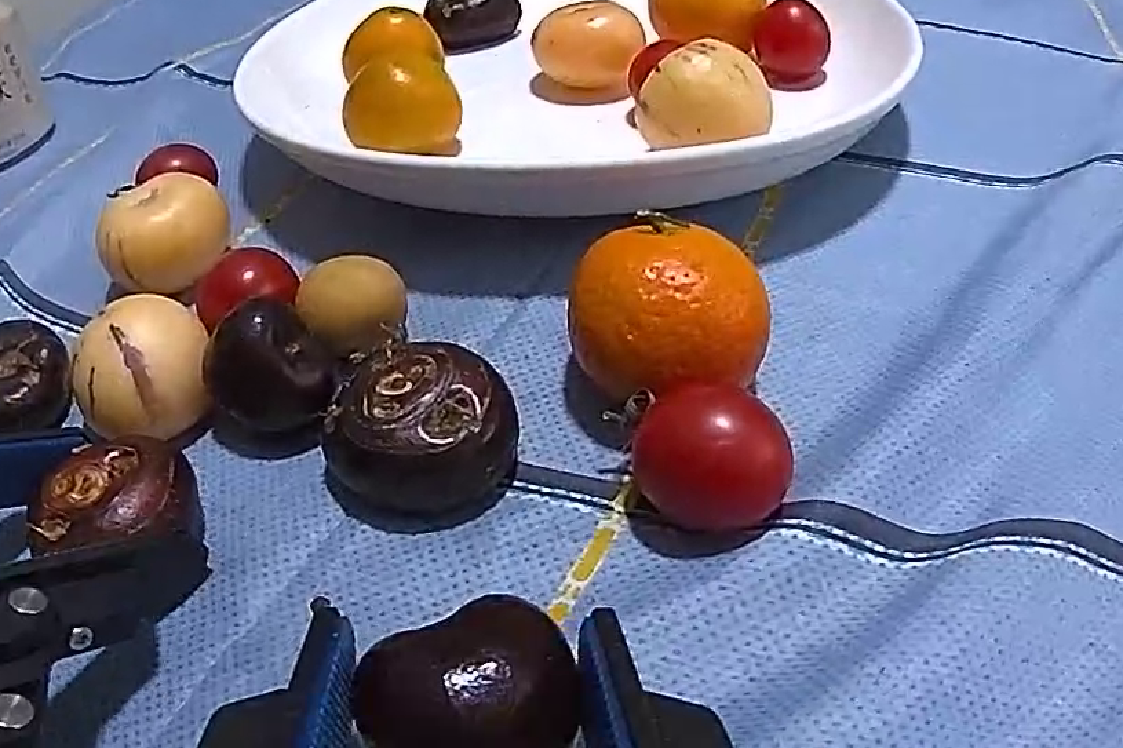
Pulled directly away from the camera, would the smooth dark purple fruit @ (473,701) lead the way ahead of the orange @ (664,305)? No
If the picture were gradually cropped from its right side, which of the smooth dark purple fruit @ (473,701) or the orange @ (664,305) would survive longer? The smooth dark purple fruit
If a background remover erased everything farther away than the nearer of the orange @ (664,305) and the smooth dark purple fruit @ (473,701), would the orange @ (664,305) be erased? Yes
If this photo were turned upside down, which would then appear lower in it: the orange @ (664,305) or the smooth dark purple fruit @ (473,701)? The orange
